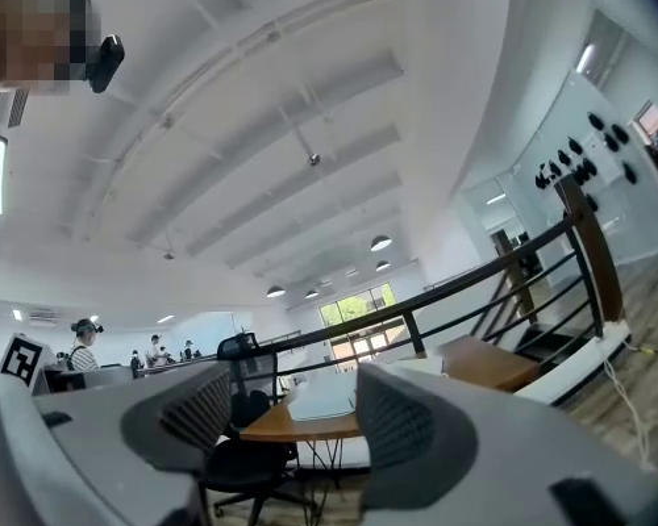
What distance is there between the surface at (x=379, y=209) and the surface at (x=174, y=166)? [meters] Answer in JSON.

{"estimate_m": 5.30}

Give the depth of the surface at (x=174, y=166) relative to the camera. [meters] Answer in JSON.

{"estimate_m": 2.21}

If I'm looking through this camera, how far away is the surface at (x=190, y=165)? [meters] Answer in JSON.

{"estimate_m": 2.36}

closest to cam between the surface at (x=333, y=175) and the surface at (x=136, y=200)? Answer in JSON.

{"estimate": "surface at (x=136, y=200)"}

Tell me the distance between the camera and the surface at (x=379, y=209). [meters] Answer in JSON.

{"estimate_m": 5.94}

